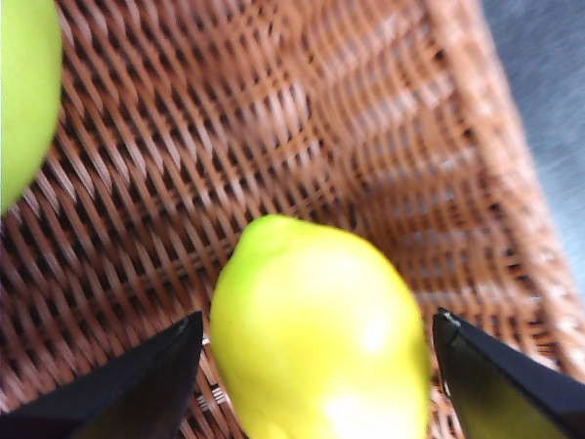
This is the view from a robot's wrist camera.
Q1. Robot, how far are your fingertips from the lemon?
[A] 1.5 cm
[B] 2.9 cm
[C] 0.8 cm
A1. [B]

